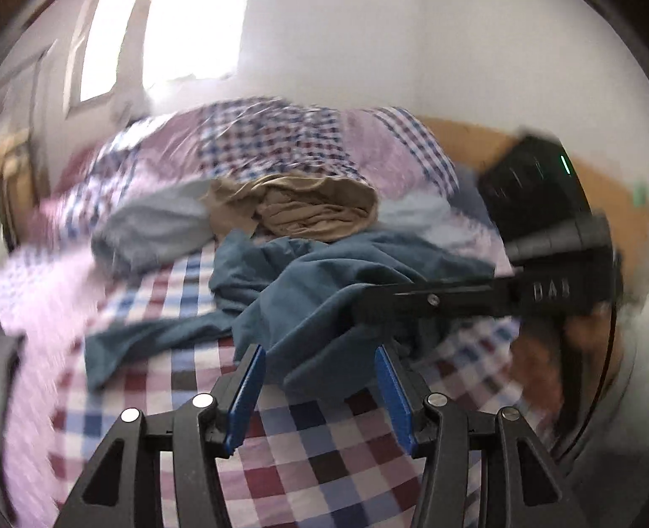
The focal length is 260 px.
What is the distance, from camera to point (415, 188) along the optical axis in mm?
841

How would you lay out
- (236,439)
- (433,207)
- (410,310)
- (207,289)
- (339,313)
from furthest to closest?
1. (433,207)
2. (207,289)
3. (339,313)
4. (410,310)
5. (236,439)

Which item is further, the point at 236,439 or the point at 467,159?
the point at 467,159

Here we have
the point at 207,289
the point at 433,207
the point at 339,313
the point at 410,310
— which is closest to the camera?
the point at 410,310

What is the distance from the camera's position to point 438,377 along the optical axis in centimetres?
22.4

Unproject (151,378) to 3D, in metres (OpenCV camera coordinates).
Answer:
(-0.159, 0.102, 0.181)

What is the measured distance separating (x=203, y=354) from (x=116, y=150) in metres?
0.86

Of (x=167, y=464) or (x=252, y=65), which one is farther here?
(x=252, y=65)

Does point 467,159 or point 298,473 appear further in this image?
point 467,159

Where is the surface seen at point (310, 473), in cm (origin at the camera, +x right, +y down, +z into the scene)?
(-1.0, 15.2, 14.3)

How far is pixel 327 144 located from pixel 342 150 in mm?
65

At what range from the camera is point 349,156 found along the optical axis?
3.087 feet

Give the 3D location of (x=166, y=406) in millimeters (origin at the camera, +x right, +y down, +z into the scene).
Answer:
(-134, 118, 163)

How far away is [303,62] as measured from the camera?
3.562ft

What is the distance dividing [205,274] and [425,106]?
1.68 meters

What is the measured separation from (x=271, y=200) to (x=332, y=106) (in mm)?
1123

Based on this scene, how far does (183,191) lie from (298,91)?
41.29 inches

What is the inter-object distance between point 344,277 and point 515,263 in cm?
13.1

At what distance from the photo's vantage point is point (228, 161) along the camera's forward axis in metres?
0.73

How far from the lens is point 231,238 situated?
1.164 feet

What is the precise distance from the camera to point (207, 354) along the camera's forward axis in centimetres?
21.8

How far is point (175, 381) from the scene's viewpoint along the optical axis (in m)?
0.19

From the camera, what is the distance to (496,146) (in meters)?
0.95
